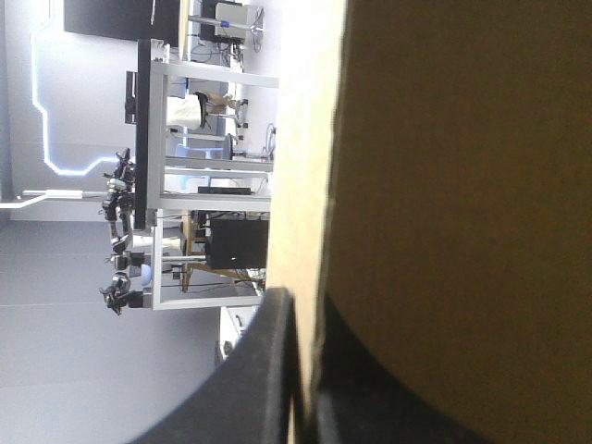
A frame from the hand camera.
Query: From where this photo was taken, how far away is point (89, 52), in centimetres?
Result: It's roughly 426.3 cm from the lens.
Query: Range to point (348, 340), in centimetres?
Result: It's about 8.8 cm away.
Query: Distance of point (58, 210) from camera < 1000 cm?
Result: yes
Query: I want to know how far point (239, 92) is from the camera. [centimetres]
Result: Approximately 462.3 cm.
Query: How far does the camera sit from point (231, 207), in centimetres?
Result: I'd estimate 205.5 cm.
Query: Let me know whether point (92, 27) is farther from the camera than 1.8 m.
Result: yes
